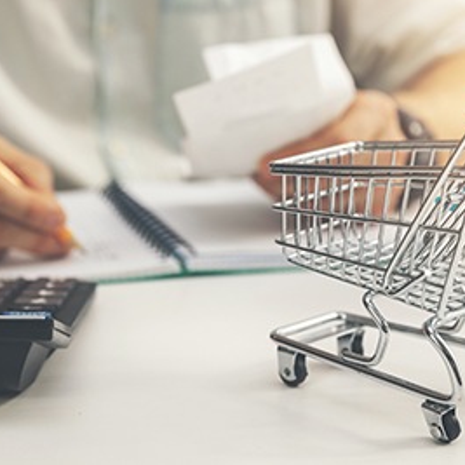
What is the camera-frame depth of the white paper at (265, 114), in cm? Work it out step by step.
Edge pixels: (180, 122), (355, 86)
True span across the line of sight ≈ 12.1 cm
Span in pixels = √((355 − 180)² + (122 − 86)²) = 179 px
Focal length ≈ 1090 px
Distance from the camera = focal length × true span / span in pixels = 1090 × 12.1 / 179 = 73.7 cm
